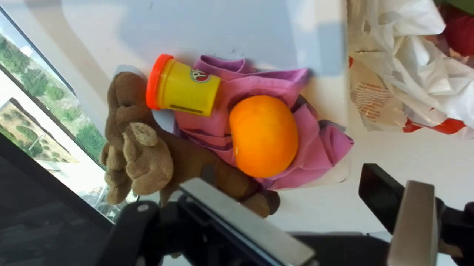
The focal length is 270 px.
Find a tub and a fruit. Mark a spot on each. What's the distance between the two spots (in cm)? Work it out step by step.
Tub: pixel (187, 88), depth ≈ 23.0 cm
Fruit: pixel (263, 137), depth ≈ 22.3 cm
Offset across the image ≈ 7.6 cm
Depth offset = 23.0 - 22.3 = 0.7 cm
Distance = √(offset across the image² + depth offset²) = √(7.6² + 0.7²) = 7.6 cm
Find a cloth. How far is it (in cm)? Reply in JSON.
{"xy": [259, 84], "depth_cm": 24.6}
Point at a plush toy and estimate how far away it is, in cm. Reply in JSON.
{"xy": [194, 159], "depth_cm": 26.3}
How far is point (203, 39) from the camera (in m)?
0.241
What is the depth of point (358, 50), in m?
0.322
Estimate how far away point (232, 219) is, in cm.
9.0
